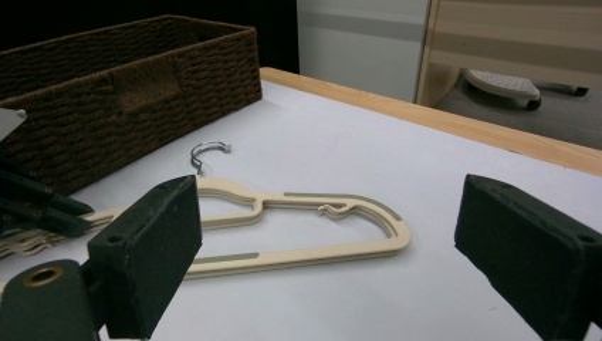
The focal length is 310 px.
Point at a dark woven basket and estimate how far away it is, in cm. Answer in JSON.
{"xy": [119, 87], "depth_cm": 36.3}
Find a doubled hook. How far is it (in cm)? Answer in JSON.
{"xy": [212, 145], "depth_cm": 43.6}
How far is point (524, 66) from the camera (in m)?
1.170
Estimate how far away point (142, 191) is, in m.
0.370
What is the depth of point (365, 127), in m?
0.443
